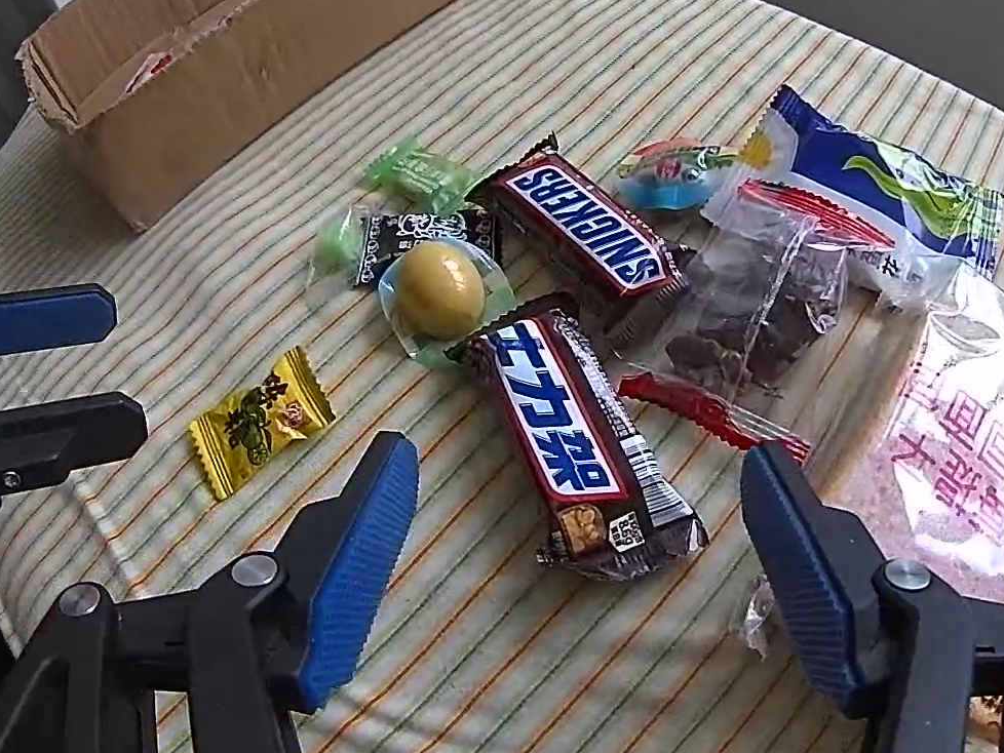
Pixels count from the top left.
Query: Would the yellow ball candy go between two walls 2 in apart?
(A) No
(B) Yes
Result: (B) Yes
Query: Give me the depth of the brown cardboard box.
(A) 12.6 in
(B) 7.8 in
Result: (B) 7.8 in
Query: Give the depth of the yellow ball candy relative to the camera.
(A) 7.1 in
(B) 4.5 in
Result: (A) 7.1 in
